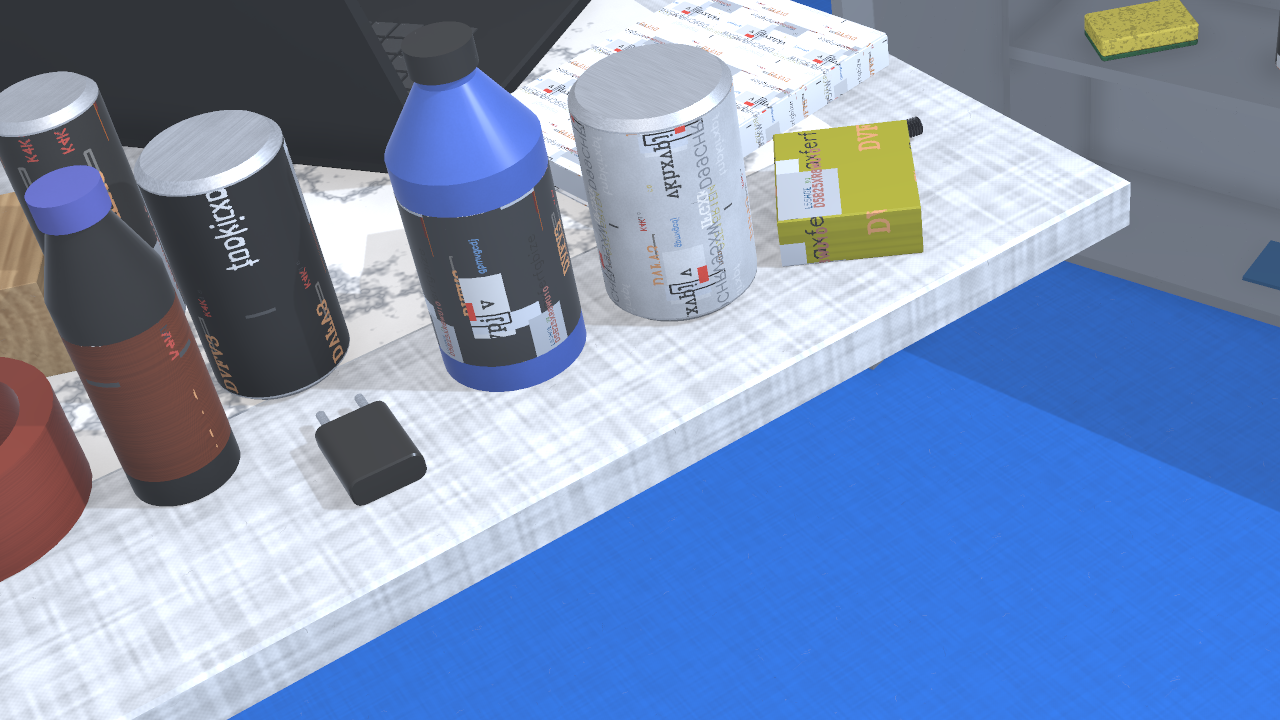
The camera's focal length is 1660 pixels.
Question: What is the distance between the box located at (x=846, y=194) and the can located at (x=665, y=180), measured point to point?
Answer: 10.9 centimeters

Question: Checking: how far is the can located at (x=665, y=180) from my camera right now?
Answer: 72.5 centimeters

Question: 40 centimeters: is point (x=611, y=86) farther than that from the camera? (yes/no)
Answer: Yes

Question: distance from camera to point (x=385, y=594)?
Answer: 67.9 centimeters

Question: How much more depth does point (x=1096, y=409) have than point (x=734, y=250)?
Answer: 115.9 centimeters

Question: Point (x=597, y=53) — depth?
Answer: 95.1 centimeters

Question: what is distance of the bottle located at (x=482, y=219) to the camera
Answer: 69.9 centimeters

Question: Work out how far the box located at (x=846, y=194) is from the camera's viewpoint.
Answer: 79.0 centimeters

